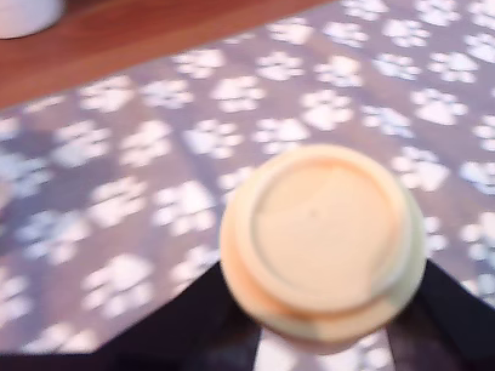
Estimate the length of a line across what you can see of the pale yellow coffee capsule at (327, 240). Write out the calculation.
Real size ≈ 3.1 cm
Endpoints: (247, 313), (397, 178)
Size in the image = √((397 - 247)² + (313 - 178)²) = 202 px
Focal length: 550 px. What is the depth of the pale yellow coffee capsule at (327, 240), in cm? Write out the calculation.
Distance from the camera = focal length × real size / size in the image = 550 × 3.1 / 202 = 8.4 cm
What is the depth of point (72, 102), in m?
0.34
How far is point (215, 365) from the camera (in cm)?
9.1
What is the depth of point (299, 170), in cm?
9.2
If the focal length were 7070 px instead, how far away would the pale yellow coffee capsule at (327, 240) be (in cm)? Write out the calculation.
Distance from the camera = focal length × real size / size in the image = 7070 × 3.1 / 202 = 108.5 cm
